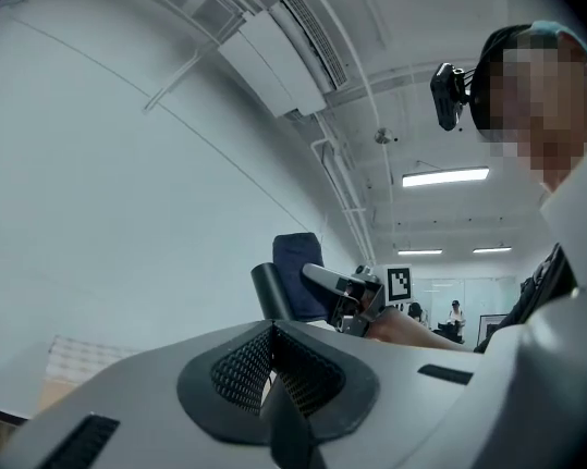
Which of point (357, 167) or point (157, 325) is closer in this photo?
point (157, 325)

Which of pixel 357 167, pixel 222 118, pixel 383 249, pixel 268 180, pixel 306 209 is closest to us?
pixel 222 118

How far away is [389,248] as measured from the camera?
5320 millimetres

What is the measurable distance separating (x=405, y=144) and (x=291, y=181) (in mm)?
2052

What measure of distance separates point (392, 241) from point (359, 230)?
8.133 feet

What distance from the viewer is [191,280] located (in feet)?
2.919

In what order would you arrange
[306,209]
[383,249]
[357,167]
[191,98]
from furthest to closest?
[383,249] > [357,167] > [306,209] > [191,98]

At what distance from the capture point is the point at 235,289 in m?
1.184

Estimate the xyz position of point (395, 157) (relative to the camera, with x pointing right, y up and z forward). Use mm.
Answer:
(1818, 1350, 2574)

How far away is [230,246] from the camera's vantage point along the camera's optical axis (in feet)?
3.879

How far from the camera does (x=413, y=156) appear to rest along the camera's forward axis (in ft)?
8.043

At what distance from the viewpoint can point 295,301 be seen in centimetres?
25.4

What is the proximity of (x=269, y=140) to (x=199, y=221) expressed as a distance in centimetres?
128.3

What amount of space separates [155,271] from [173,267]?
113 mm

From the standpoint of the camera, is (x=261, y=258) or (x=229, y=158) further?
(x=261, y=258)

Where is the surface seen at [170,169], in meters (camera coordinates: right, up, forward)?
(-0.748, 0.417, 0.816)

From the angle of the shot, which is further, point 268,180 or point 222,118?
point 268,180

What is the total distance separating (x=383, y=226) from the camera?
4.829 m

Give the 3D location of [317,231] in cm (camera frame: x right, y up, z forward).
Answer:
(37.9, 5.2, 260.3)

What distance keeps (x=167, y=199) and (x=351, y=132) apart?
8.745 ft

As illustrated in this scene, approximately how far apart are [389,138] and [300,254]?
6.229 ft

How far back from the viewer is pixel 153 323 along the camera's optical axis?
0.641 metres

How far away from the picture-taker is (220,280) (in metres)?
1.075
